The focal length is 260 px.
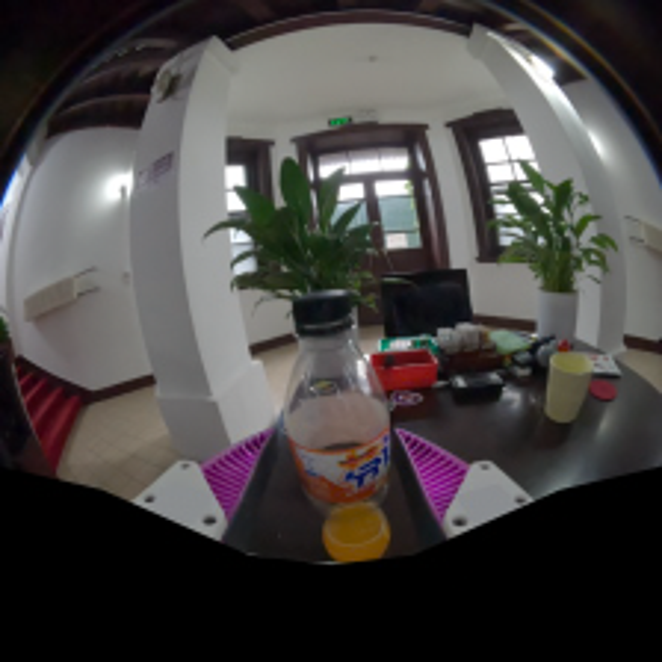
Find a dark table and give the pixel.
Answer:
(562, 459)

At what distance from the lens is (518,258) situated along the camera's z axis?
63.9 cm

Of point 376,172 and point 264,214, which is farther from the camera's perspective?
point 376,172

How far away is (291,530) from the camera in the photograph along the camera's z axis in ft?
0.70

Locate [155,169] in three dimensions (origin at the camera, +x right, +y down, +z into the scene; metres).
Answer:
(-0.951, -0.855, 0.910)

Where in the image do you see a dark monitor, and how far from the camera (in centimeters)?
[427, 299], 103.0 centimeters

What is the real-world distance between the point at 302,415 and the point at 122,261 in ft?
10.88

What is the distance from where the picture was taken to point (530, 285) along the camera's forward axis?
253.2 centimetres

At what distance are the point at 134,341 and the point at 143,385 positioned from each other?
0.56 meters

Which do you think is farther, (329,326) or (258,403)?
(258,403)

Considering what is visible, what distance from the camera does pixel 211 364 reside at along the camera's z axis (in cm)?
119.6

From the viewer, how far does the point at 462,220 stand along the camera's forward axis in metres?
3.00

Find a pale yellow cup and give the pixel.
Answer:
(565, 385)

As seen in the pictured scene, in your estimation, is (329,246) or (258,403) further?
(258,403)

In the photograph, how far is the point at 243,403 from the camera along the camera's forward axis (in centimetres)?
140.4

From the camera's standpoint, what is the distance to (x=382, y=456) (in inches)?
5.33

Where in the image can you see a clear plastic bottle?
(341, 415)

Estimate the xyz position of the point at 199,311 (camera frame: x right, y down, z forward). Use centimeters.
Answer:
(-64.5, -8.6, 113.4)

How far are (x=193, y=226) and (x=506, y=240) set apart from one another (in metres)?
3.56

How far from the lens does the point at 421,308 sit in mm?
1046

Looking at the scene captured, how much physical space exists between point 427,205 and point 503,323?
2005mm
